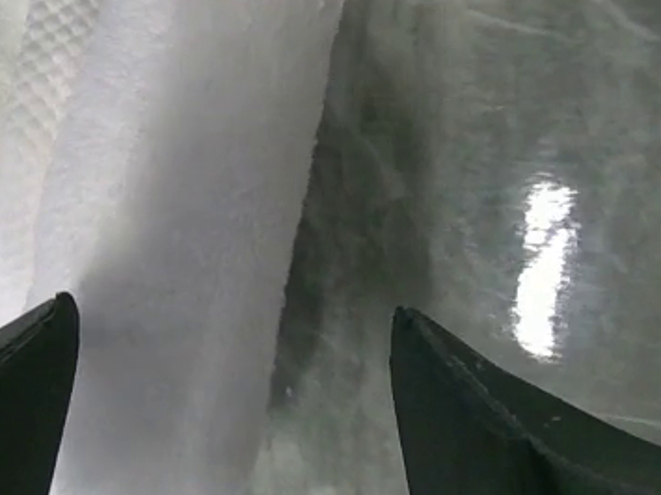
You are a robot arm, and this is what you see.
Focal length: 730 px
Query: What's the depth of the spot at x=38, y=58 in this frame, in inches?
Result: 7.5
Query: Compute the norm of the vector from the spot at x=40, y=60 to the spot at x=390, y=56. Give it in inches.
Result: 3.8
Query: Let me check the distance from the spot at x=391, y=449 to the spot at x=99, y=45. Give it in inches.
Result: 5.5
Query: With the spot at x=60, y=88 as zero, what's the depth of the spot at x=391, y=449, in inches?
Result: 1.3
Query: Can you see whether the spot at x=390, y=56 or the spot at x=99, y=45 is farther from the camera?
Result: spot at x=390, y=56
Query: please estimate depth for the spot at x=40, y=60
Give it in inches.
Result: 7.5
